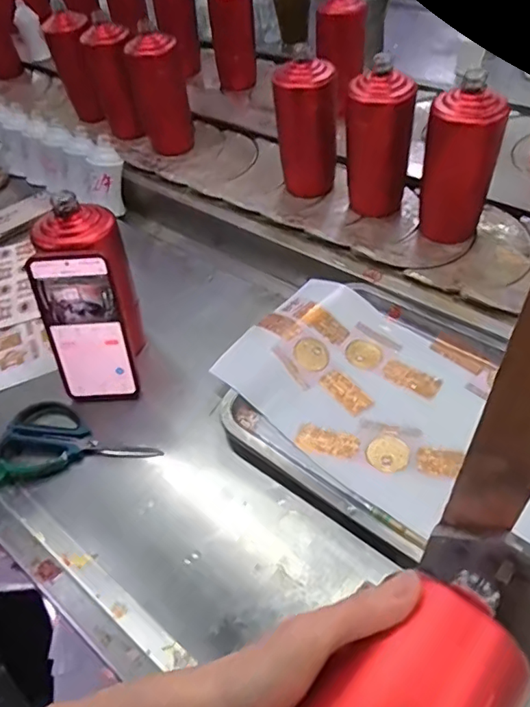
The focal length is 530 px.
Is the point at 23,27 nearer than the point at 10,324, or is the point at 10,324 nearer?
the point at 10,324

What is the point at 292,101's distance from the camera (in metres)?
0.725

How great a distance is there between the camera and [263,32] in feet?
4.513

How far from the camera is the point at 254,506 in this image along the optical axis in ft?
1.583

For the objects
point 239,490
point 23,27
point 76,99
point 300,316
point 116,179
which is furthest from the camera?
point 23,27

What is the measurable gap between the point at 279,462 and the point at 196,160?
64.5cm

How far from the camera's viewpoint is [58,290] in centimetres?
51.4

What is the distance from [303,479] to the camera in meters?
0.477

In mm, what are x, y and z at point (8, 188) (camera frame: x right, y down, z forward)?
(-481, -310, 991)

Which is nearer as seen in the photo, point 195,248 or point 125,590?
point 125,590

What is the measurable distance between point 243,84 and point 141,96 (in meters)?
0.283

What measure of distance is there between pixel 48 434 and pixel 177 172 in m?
0.540

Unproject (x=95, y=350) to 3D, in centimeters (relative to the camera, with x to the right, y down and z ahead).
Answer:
(-17.6, -0.3, 54.9)

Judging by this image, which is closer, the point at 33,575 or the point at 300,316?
the point at 33,575

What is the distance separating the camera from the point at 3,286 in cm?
74.8

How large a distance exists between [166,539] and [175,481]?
5.8cm

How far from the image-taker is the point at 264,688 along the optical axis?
0.257 meters

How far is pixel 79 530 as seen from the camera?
0.480 metres

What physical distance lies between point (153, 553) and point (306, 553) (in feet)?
0.436

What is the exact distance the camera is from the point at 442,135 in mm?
616

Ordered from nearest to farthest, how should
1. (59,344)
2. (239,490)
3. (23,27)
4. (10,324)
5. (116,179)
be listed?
1. (239,490)
2. (59,344)
3. (10,324)
4. (116,179)
5. (23,27)

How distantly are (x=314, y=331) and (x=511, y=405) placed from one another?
14.06 inches

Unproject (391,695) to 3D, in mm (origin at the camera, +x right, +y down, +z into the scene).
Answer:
(59, 158, 245)
